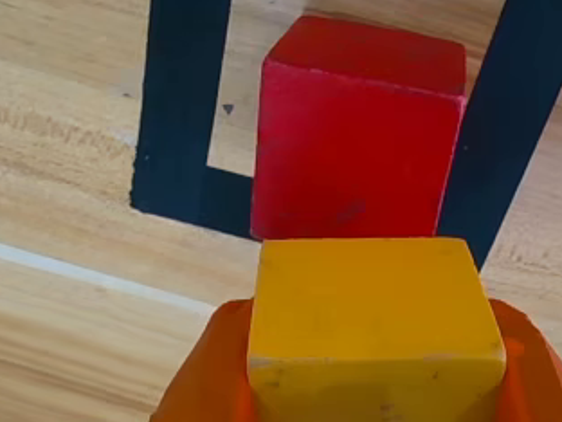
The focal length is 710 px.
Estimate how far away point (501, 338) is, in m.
0.116
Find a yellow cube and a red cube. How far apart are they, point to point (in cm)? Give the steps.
Yellow cube: at (373, 334), depth ≈ 11.6 cm
Red cube: at (355, 145), depth ≈ 14.1 cm
Difference across the image ≈ 3.6 cm
Depth difference = 14.1 − 11.6 = 2.5 cm
Distance = √(difference across the image² + depth difference²) = √(3.6² + 2.5²) = 4.4 cm
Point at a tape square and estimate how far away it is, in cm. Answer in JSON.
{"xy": [184, 55], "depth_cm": 17.8}
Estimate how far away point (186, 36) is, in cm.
17.6
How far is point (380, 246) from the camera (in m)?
0.134
